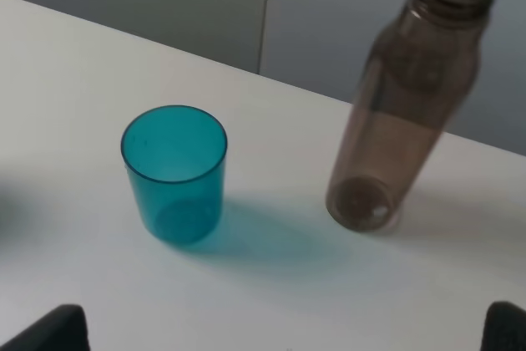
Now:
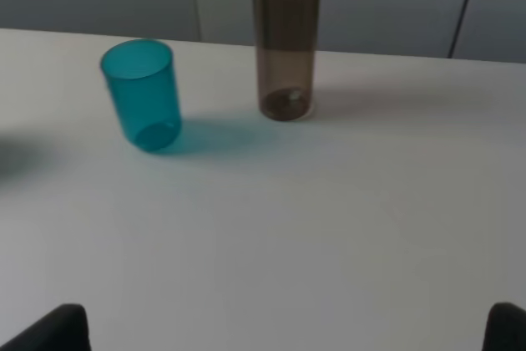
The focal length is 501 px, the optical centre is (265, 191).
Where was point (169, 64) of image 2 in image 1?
[220, 161]
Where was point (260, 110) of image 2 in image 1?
[326, 204]
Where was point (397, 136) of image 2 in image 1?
[501, 288]
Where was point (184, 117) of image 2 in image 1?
[225, 198]
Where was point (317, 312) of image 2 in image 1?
out of view
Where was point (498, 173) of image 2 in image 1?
out of view
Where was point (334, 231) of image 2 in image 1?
out of view
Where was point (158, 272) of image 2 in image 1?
out of view
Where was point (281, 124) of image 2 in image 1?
[350, 234]
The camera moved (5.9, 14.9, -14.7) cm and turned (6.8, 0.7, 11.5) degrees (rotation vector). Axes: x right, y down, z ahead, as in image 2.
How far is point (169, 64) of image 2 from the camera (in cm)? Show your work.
Same point in image 1: (220, 161)
Lens distortion: small
Without the rotation = (220, 161) rotated by (-6.8, -0.7, -11.5) degrees = (215, 230)
Disparity in y = 230 - 64 = 166 px
Pixels from centre = 230 - 191 = 39 px
Depth = (focal length * move down - pixels from centre * move ahead) / disparity = (501 * 14.9 - 39 * (-14.7)) / 166 = (7464.9 - (-573.3)) / 166 = 8038.2 / 166 = 48.4 cm
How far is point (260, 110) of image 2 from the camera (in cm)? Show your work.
Same point in image 1: (326, 204)
Lens distortion: small
Without the rotation = (326, 204) rotated by (-6.8, -0.7, -11.5) degrees = (328, 252)
Disparity in y = 252 - 110 = 142 px
Pixels from centre = 252 - 191 = 61 px
Depth = (focal length * move down - pixels from centre * move ahead) / disparity = (501 * 14.9 - 61 * (-14.7)) / 142 = (7464.9 - (-896.7)) / 142 = 8361.6 / 142 = 58.9 cm
